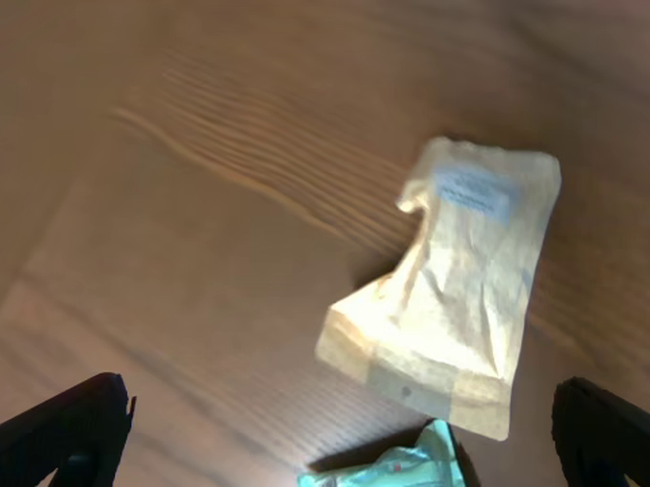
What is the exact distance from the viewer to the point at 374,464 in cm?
32.7

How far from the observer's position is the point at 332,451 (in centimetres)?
36.2

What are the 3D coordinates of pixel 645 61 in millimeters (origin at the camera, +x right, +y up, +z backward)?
(274, 156, -364)

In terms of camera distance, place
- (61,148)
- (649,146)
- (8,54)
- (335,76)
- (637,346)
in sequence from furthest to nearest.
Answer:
(8,54) > (61,148) > (335,76) > (649,146) > (637,346)

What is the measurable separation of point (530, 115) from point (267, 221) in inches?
9.96

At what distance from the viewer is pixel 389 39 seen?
42.2 cm

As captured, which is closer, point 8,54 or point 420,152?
point 420,152

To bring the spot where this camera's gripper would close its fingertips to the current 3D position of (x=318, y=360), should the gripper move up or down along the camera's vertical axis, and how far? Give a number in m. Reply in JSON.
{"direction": "down", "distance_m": 0.067}

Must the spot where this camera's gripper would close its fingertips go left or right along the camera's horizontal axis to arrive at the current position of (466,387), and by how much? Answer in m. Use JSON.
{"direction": "right", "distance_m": 0.107}

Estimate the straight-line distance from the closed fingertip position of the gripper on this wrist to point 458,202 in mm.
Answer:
264

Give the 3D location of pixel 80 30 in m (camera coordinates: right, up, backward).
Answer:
(-0.282, 0.247, -0.514)

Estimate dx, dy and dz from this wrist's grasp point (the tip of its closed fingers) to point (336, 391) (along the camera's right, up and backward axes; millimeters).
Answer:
(8, -91, -276)

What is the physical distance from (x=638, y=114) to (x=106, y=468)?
436 millimetres

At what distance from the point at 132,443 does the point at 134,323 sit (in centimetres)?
10.8

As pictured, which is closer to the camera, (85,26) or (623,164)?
(623,164)

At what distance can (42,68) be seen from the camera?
516mm

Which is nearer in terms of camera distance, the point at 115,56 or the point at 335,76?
the point at 335,76

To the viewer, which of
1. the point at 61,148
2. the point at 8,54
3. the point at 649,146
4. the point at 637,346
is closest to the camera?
the point at 637,346

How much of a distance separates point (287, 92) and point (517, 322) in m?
0.30

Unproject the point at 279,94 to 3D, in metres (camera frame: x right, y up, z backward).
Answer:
(-0.045, 0.148, -0.438)

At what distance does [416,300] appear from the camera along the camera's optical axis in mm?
327

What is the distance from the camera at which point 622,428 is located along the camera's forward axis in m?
0.07

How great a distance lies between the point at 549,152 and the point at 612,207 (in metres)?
0.07

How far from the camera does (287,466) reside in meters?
0.37

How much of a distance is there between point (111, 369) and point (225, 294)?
0.439 feet

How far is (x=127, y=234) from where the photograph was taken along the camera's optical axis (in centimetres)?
44.7

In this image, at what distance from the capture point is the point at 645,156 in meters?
0.35
